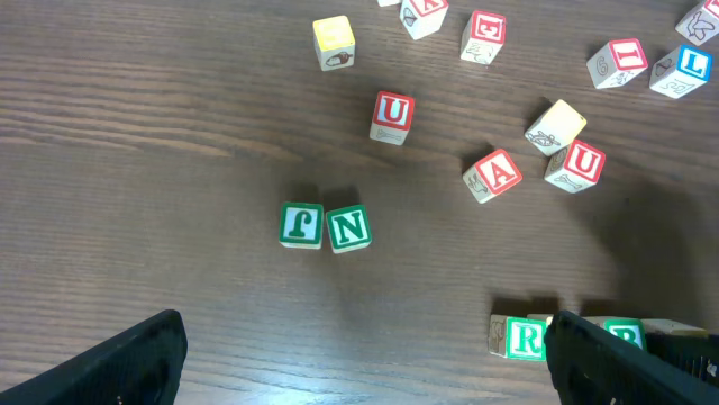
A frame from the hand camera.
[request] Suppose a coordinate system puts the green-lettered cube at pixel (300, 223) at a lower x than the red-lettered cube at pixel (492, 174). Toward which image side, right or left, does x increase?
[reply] Right
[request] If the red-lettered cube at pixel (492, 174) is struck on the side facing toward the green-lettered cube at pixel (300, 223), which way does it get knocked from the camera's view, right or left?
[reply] Right
